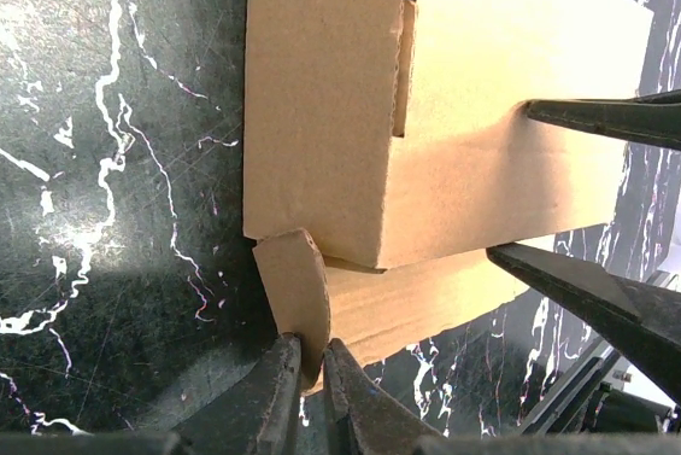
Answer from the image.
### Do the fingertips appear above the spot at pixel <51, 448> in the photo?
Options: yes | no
yes

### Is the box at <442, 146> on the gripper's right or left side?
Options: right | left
right

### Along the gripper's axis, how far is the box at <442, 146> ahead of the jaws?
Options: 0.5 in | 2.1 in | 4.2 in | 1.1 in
1.1 in

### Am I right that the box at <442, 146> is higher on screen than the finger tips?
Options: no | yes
yes

